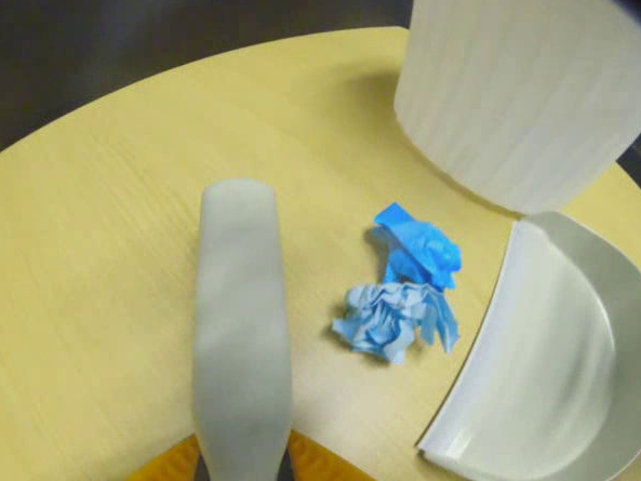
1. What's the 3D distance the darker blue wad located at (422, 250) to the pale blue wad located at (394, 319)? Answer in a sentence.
The real-world distance between the darker blue wad located at (422, 250) and the pale blue wad located at (394, 319) is approximately 4.0cm.
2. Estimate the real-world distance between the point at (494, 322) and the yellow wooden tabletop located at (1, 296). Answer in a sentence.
From the point at (494, 322) to the yellow wooden tabletop located at (1, 296) it is 28.5cm.
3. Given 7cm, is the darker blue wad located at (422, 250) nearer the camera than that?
no
